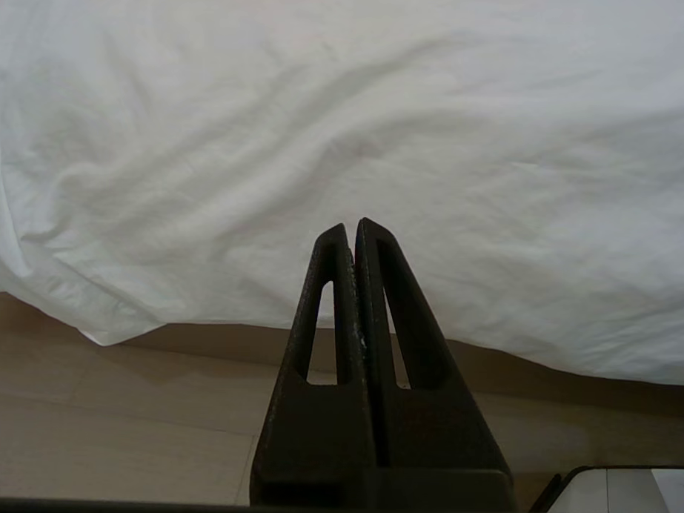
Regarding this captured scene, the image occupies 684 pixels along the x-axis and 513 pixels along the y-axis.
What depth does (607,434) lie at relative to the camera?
758 mm

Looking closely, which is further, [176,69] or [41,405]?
[41,405]

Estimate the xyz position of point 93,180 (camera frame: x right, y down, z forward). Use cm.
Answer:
(-22.4, -6.8, 42.5)

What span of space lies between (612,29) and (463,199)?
159 millimetres

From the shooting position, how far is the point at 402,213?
0.39m

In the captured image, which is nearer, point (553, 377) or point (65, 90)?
point (65, 90)

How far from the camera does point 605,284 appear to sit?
0.38 m

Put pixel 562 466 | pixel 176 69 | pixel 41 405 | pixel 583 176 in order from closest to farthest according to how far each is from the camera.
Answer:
pixel 583 176, pixel 176 69, pixel 562 466, pixel 41 405

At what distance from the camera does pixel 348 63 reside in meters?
0.38

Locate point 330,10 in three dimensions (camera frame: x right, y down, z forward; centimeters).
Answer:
(-1.0, -20.0, 39.6)

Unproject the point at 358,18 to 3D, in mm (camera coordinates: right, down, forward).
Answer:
(12, -189, 389)

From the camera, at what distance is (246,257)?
0.43 metres

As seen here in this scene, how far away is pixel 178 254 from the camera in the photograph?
1.417 ft

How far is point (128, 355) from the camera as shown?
85.7cm

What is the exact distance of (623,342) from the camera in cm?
42.0

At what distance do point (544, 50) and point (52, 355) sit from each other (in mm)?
902

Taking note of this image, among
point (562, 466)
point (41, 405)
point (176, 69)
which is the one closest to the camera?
point (176, 69)

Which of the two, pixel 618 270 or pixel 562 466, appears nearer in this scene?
pixel 618 270

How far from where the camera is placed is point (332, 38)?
1.266 feet

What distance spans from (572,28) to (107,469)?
80.9 centimetres

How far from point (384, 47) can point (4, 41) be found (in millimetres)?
349

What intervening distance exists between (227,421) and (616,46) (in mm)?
698

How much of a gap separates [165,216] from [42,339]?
2.118 ft
